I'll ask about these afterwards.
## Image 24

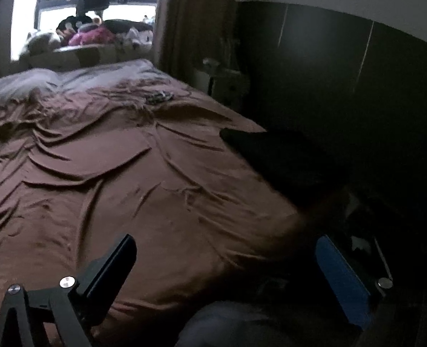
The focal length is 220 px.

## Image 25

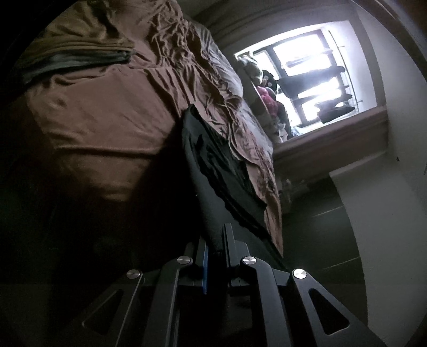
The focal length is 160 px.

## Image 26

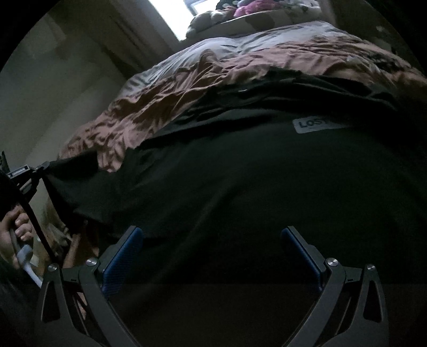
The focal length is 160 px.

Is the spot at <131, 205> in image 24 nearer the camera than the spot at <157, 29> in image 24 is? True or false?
True.
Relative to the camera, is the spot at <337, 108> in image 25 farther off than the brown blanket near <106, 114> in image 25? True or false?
True.
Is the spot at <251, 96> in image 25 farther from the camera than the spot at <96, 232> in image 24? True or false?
True.
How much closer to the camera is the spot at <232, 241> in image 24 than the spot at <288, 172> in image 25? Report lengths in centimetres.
158.5 cm.
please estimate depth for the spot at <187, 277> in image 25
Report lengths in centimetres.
7.0 cm.
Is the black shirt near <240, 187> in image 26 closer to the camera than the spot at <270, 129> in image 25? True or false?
True.
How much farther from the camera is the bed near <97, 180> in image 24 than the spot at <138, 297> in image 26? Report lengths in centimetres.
27.4 cm.
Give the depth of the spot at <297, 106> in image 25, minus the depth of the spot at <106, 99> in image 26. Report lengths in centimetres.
102.1 cm.
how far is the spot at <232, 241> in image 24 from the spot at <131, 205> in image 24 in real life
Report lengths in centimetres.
20.4 cm.
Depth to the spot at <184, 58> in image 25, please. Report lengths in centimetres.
59.5 cm.
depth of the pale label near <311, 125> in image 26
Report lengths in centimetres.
21.1 cm.
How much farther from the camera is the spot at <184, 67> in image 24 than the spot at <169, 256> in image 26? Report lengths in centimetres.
148.1 cm.
